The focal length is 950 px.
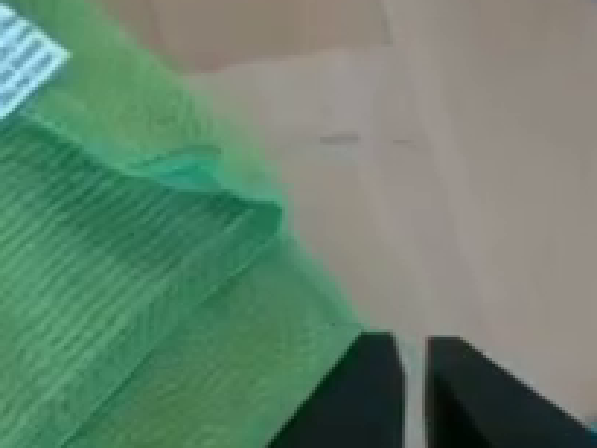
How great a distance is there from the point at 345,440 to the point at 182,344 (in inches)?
3.28

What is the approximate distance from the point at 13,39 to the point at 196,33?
3.7cm

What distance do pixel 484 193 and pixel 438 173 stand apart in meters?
0.01

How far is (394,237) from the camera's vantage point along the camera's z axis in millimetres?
180

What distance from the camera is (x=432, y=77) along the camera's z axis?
194 millimetres

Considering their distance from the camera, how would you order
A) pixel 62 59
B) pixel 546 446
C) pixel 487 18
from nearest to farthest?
1. pixel 546 446
2. pixel 62 59
3. pixel 487 18

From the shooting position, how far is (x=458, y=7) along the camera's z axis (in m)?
0.20

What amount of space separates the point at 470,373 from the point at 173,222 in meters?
0.08

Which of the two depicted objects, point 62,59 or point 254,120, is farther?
point 254,120

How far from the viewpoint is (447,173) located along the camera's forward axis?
0.19 metres

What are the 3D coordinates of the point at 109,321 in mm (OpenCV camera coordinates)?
(-30, 16, 154)

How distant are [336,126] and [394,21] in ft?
0.09

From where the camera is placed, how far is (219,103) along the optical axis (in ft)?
0.58

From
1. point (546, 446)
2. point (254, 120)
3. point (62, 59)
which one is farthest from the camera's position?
point (254, 120)

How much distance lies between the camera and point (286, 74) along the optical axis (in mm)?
183

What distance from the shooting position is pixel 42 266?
15.3 centimetres

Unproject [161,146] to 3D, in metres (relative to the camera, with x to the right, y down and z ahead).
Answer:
(-0.022, -0.013, 0.159)

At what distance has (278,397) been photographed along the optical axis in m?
0.16

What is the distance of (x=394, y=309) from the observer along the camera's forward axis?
0.18 metres

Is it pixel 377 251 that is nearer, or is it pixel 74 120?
pixel 74 120

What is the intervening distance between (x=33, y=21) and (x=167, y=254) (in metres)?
0.04

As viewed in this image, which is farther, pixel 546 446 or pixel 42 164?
pixel 42 164

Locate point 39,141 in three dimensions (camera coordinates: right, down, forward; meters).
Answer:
(-0.043, -0.014, 0.159)
